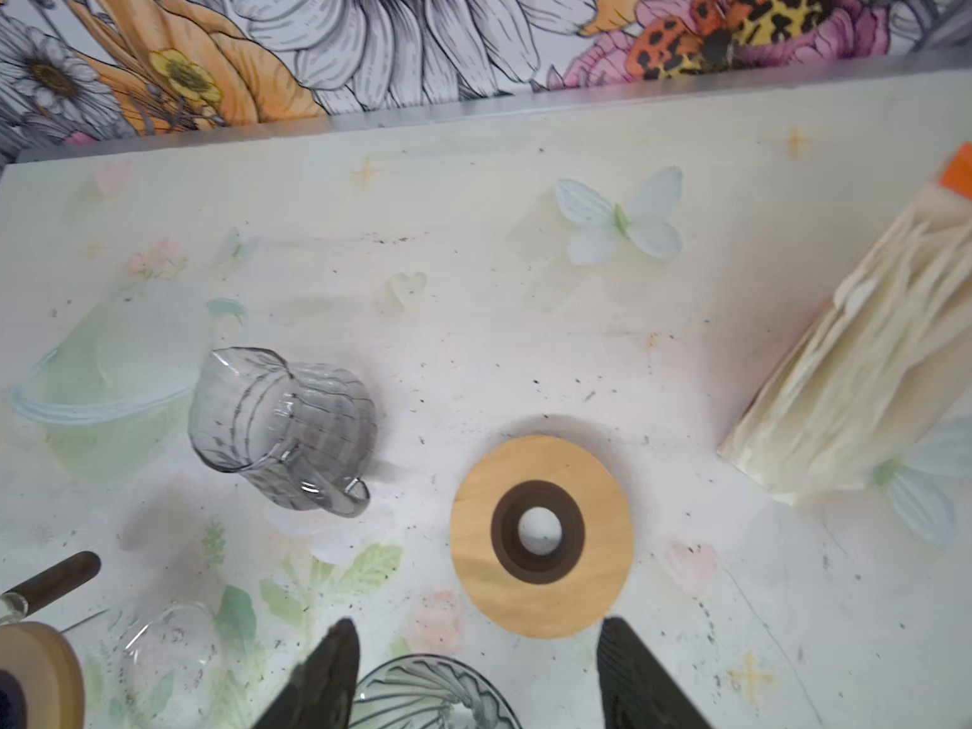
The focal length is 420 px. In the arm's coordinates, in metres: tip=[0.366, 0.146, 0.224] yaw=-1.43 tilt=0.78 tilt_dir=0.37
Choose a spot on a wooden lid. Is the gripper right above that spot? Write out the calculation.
Wooden lid: pixel (551, 593)
Spot straight below the gripper: (539, 571)
Error right in the picture ~ 0.007 m
Error up in the picture ~ -0.012 m
Picture right, in the arm's axes = (cos(yaw), sin(yaw)) = (cos(-1.43), sin(-1.43)) = (0.140, -0.990)
Picture up, in the arm's axes = (-sin(yaw), cos(yaw)) = (0.990, 0.140)
Move = error right * picture right + error up * picture up = 0.007 * (0.140, -0.990) + (-0.012) * (0.990, 0.140) = (-0.011, -0.009) m
New position = tip + move = (0.366, 0.146) + (-0.011, -0.009) = (0.355, 0.137) m
Distance to move = sqrt((-0.011)**2 + (-0.009)**2) = 0.014 m
Lined up (within 0.02 m)? 0.014 < 0.02, so yes
